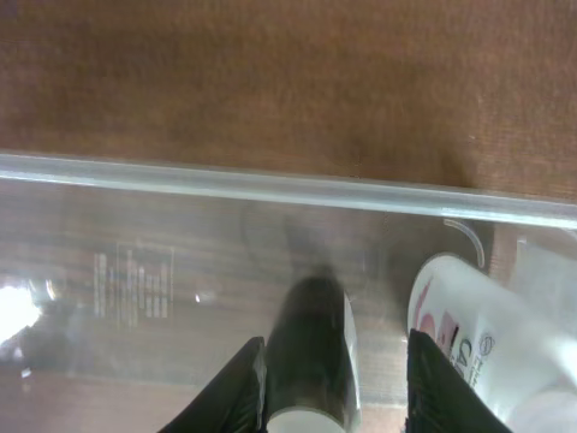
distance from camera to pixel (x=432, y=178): 18.8 centimetres.
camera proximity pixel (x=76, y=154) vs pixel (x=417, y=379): Pixel (x=417, y=379).
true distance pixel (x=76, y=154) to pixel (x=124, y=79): 4.5 centimetres.
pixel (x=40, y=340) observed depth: 22.2 centimetres.
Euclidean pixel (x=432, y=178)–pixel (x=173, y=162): 13.0 centimetres.
